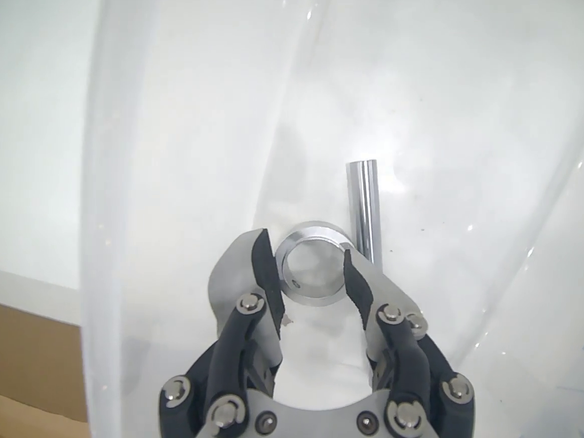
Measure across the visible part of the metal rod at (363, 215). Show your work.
Real size ~ 1.6 cm
Opposite edges: (350, 216), (379, 214)
Size in pixels = sqrt((379 - 350)**2 + (216 - 214)**2) = 29 px
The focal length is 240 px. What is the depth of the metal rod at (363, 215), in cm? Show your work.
Distance = focal length * real size / size in pixels = 240 * 1.6 / 29 = 13.2 cm
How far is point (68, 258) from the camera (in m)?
0.146
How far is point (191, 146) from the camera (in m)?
0.125
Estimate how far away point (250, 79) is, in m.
0.115
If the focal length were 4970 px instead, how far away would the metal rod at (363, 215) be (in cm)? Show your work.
Distance = focal length * real size / size in pixels = 4970 * 1.6 / 29 = 274.2 cm
